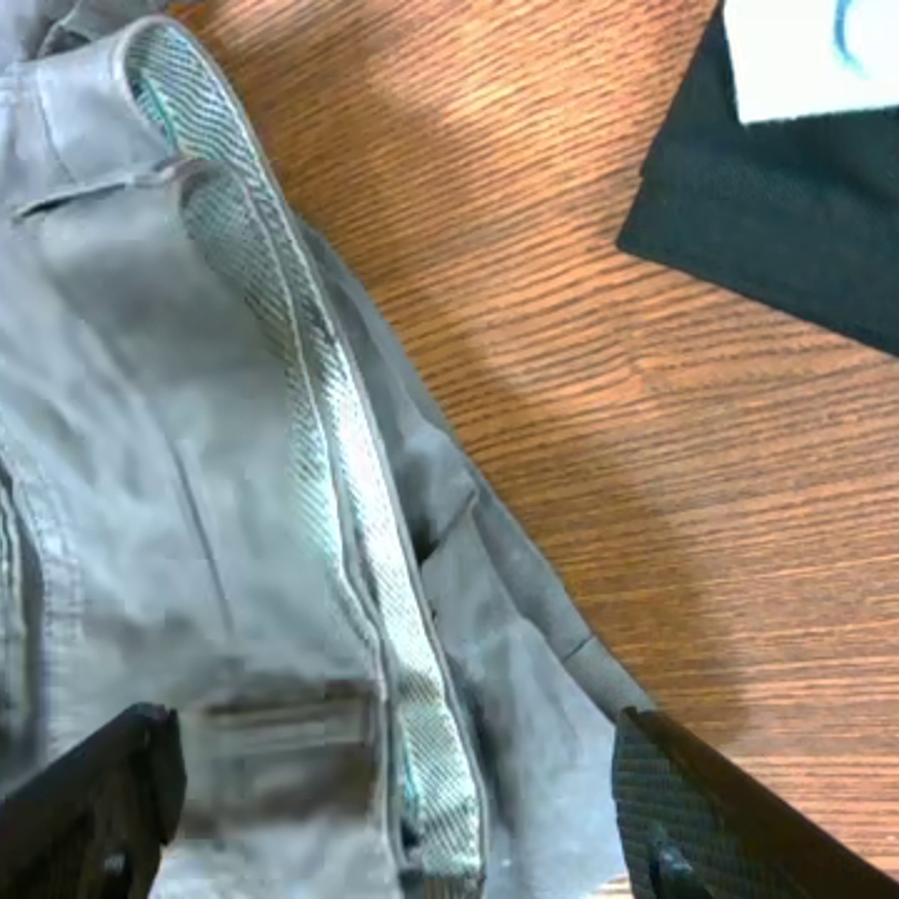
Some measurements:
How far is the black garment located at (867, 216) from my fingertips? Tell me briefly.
Roughly 0.129 m.
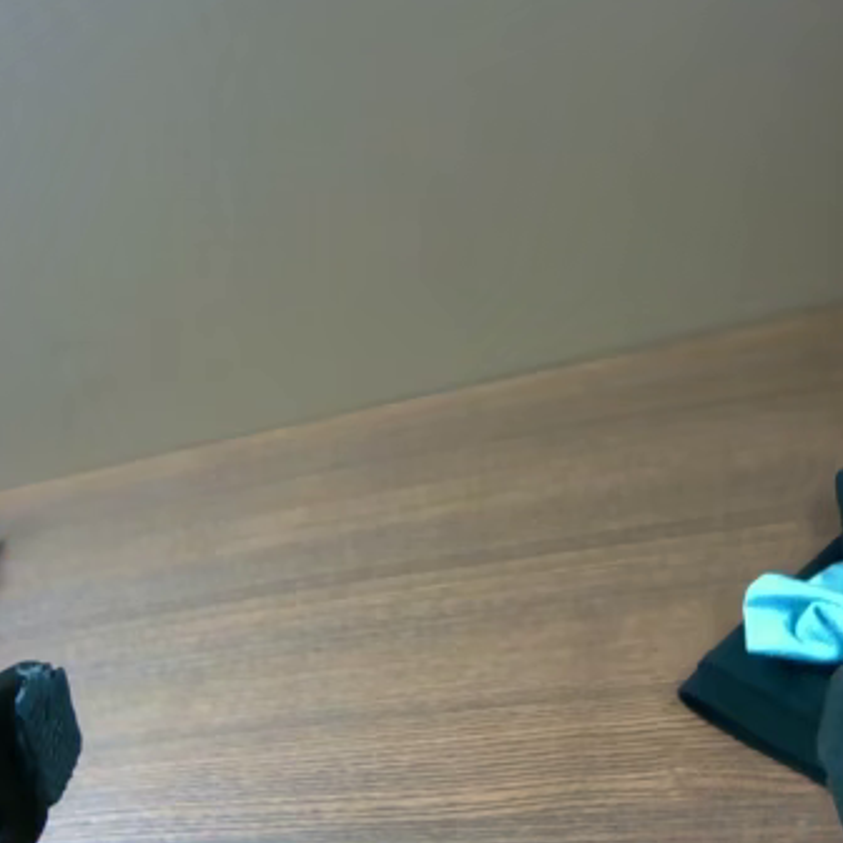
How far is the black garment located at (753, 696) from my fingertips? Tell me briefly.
Roughly 0.239 m.
